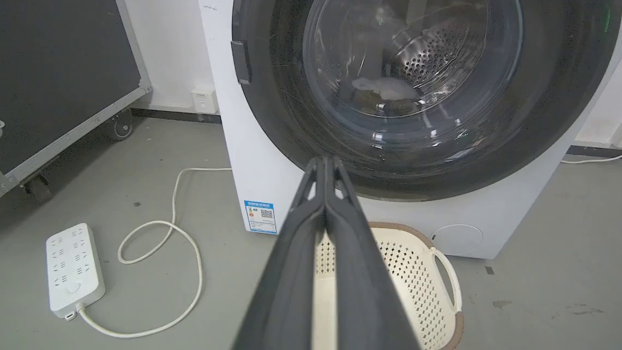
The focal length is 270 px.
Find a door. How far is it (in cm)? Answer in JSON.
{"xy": [277, 122], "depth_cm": 43.9}
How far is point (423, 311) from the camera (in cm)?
50.6
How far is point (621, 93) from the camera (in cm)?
87.5
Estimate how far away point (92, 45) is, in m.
0.817
